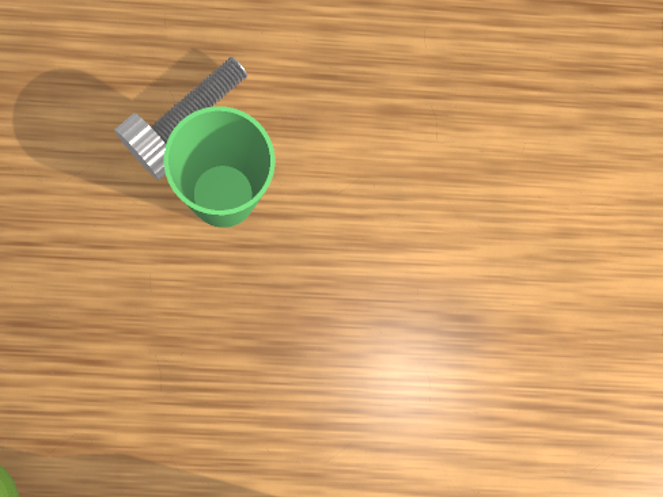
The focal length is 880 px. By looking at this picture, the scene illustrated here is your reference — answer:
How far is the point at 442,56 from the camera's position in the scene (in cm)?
70.9

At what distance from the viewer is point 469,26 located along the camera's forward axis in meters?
0.715

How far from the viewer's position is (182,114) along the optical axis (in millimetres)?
650

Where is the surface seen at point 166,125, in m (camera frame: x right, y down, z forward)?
(-0.121, -0.090, 0.647)

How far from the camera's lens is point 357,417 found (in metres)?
0.660

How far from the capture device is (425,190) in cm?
69.2

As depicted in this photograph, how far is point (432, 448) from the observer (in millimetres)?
662

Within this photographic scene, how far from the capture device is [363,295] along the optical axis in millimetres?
674

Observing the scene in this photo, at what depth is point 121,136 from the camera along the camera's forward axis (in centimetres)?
63.5

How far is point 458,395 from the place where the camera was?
67.0 centimetres
